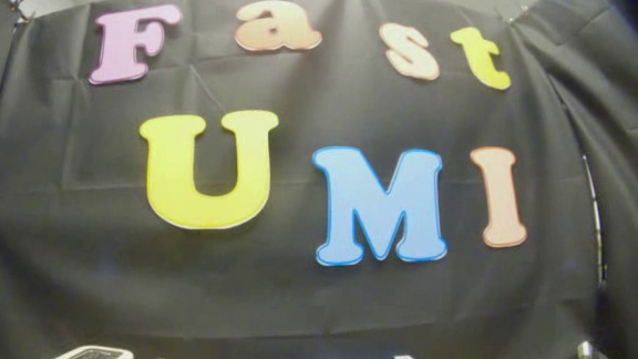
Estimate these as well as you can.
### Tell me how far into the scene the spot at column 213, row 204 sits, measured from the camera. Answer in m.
0.80 meters.

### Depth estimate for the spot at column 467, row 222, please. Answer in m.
0.95 meters.

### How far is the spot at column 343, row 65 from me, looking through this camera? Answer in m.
1.02 meters.

